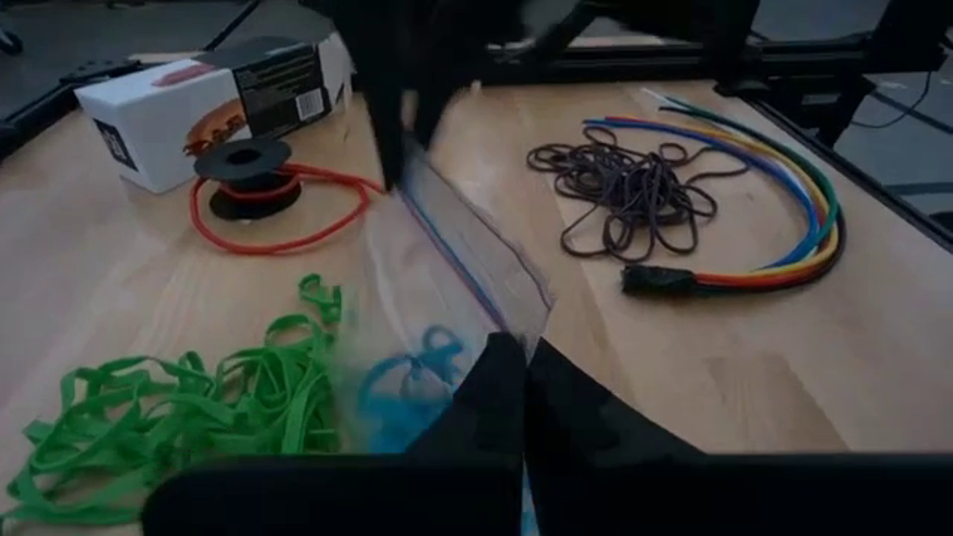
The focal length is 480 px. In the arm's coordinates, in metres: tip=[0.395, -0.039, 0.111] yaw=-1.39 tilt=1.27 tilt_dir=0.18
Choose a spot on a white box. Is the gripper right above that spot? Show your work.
White box: pixel (210, 96)
Going straight down, the gripper lands: below the picture
Offset right in the picture ≈ -0.226 m
Offset up in the picture ≈ 0.310 m
Picture right, in the arm's axes = (cos(yaw), sin(yaw)) = (cos(-1.39), sin(-1.39)) = (0.180, -0.984)
Picture up, in the arm's axes = (-sin(yaw), cos(yaw)) = (0.984, 0.180)
Move = offset right × picture right + offset up × picture up = -0.226 × (0.180, -0.984) + 0.310 × (0.984, 0.180) = (0.264, 0.278) m
New position = tip + move = (0.395, -0.039) + (0.264, 0.278) = (0.659, 0.239) m
Length of the move = √(0.264² + 0.278²) = 0.383 m
Lined up (within 0.02 m)? 0.383 ≥ 0.02, so no
